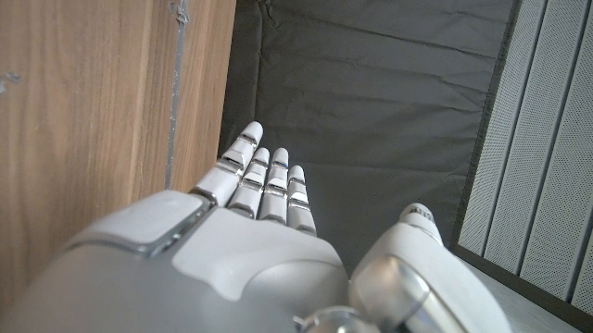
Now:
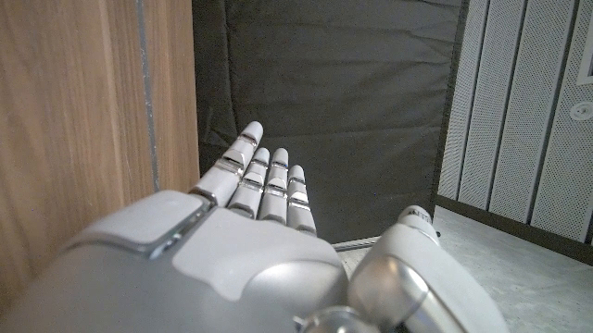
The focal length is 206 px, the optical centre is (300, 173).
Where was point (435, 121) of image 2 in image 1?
[461, 170]
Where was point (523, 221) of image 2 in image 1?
[563, 298]
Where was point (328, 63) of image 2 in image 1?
[352, 98]
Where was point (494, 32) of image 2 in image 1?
[537, 85]
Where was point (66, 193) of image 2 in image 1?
[76, 195]
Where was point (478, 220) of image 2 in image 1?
[506, 285]
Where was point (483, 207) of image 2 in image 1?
[513, 271]
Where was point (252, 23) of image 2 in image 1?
[284, 54]
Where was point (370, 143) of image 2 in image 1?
[386, 182]
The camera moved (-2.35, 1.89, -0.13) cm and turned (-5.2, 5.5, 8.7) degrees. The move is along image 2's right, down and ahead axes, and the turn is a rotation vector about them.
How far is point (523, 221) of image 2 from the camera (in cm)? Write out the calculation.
In image 1: (563, 298)
Lens distortion: small, but non-square pixels can throw off triangulation
Depth: about 106.1 cm
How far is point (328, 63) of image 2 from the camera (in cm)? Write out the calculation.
In image 1: (352, 98)
Lens distortion: small, but non-square pixels can throw off triangulation
Depth: about 61.9 cm
